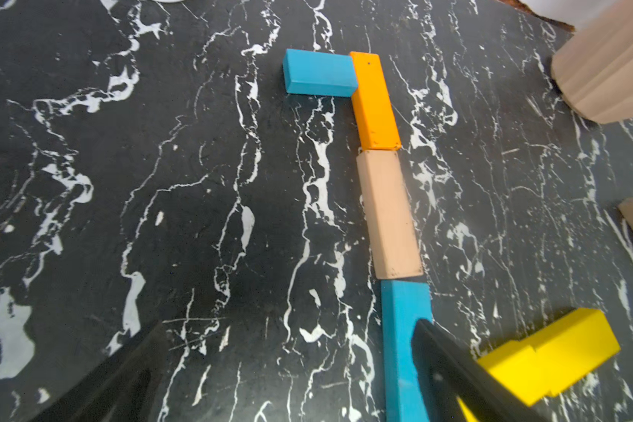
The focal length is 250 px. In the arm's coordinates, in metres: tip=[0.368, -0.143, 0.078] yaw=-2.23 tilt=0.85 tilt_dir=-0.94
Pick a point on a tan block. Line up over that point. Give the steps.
Tan block: pixel (394, 245)
Going straight down, the gripper lands at: (258, 314)
Offset right in the picture ≈ 0.091 m
Offset up in the picture ≈ 0.040 m
Picture right, in the arm's axes = (cos(yaw), sin(yaw)) = (cos(-2.23), sin(-2.23)) = (-0.612, -0.790)
Picture up, in the arm's axes = (-sin(yaw), cos(yaw)) = (0.790, -0.612)
Move = offset right × picture right + offset up × picture up = 0.091 × (-0.612, -0.790) + 0.040 × (0.790, -0.612) = (-0.024, -0.096) m
Target = tip + move = (0.368, -0.143) + (-0.024, -0.096) = (0.344, -0.239) m
Distance to move = √((-0.024)² + (-0.096)²) = 0.099 m
Lined up before moving (within 0.02 m)? 0.099 ≥ 0.02, so no
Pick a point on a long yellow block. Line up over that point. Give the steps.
Long yellow block: pixel (537, 366)
Going straight down, the gripper lands at: (258, 314)
Offset right in the picture ≈ 0.195 m
Offset up in the picture ≈ -0.036 m
Picture right, in the arm's axes = (cos(yaw), sin(yaw)) = (cos(-2.23), sin(-2.23)) = (-0.612, -0.790)
Picture up, in the arm's axes = (-sin(yaw), cos(yaw)) = (0.790, -0.612)
Move = offset right × picture right + offset up × picture up = 0.195 × (-0.612, -0.790) + (-0.036) × (0.790, -0.612) = (-0.148, -0.132) m
Target = tip + move = (0.368, -0.143) + (-0.148, -0.132) = (0.220, -0.275) m
Distance to move = √((-0.148)² + (-0.132)²) = 0.198 m
Lined up before moving (within 0.02 m)? 0.198 ≥ 0.02, so no
